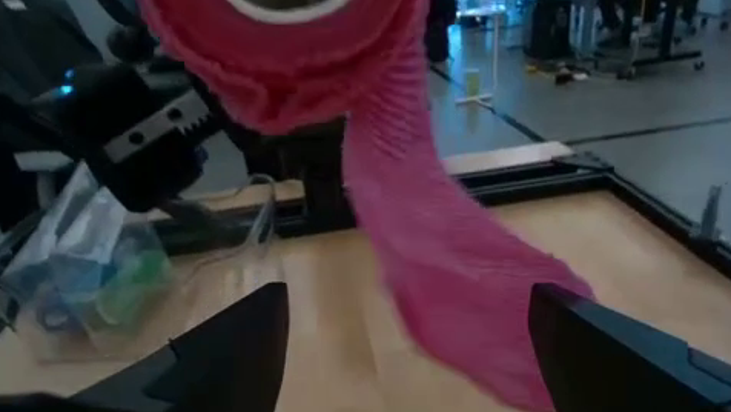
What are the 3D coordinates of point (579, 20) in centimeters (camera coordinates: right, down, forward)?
(195.3, -168.8, 456.5)

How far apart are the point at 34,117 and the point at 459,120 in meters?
3.21

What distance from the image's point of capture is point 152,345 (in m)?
0.46

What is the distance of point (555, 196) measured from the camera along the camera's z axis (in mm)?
644

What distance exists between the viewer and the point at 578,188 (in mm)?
649

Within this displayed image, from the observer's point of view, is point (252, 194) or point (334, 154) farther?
point (252, 194)

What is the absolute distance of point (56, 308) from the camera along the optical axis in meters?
0.42

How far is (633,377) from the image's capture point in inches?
2.78

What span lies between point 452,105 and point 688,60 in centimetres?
213.2

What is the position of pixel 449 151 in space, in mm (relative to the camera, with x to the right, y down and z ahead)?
(508, -331, 3043)

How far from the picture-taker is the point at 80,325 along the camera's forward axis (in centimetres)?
43.8

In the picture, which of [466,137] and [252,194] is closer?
[252,194]

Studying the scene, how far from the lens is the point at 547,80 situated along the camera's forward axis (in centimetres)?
415.0

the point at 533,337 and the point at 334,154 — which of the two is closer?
the point at 533,337

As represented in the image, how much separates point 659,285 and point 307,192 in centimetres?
39.3

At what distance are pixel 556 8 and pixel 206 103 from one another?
505.6 centimetres

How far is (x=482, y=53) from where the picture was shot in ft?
15.36
